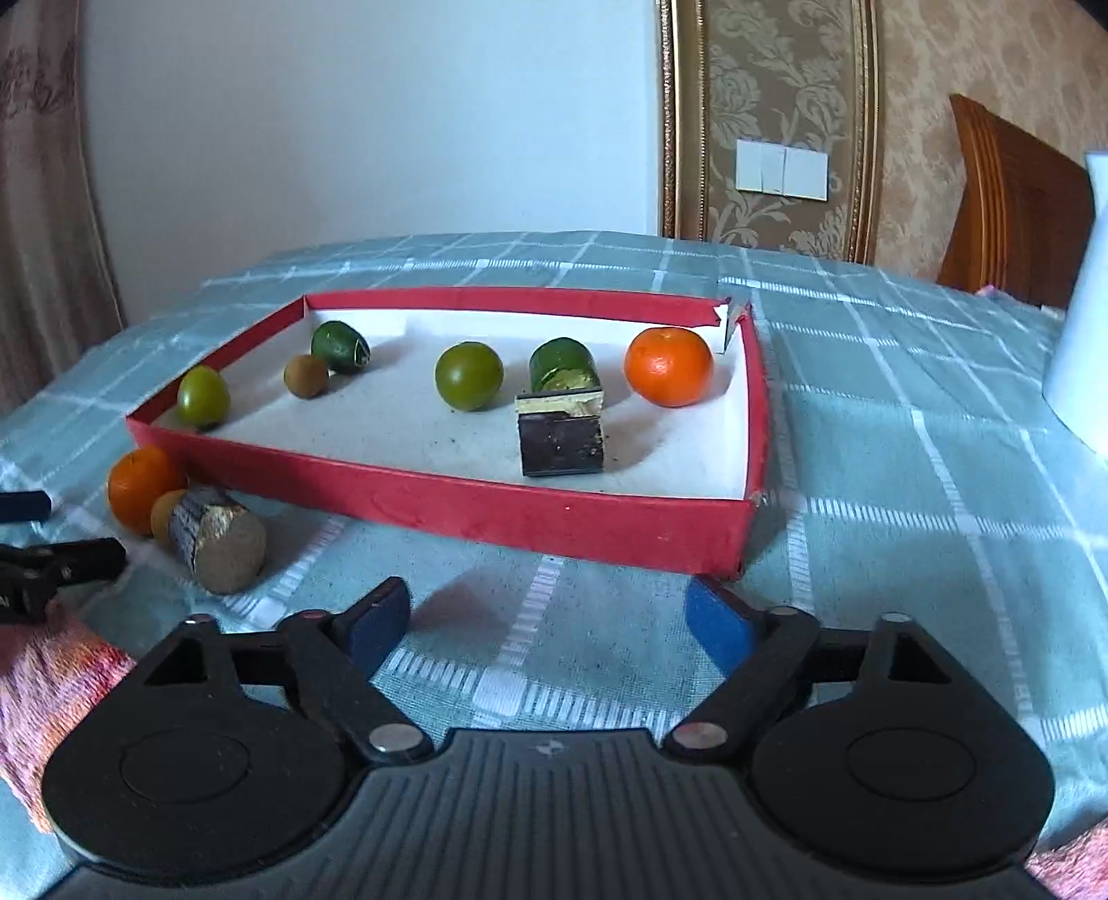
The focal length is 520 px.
Prompt: If the camera image were flipped horizontally, on which side of the small orange at pixel (x=667, y=363) would the green fruit at pixel (x=471, y=370) appear, left or right?
a) left
b) right
Response: b

Prompt: If a push sent the brown ball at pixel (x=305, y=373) sliding toward the small orange at pixel (x=667, y=363), which direction would it head from the camera's viewpoint, right or left?
a) left
b) right
Response: b

Prompt: If a pan meant to centre the brown ball went the wrong way, which edge of the view would the brown ball drift toward, right or left?
a) left
b) right
Response: a

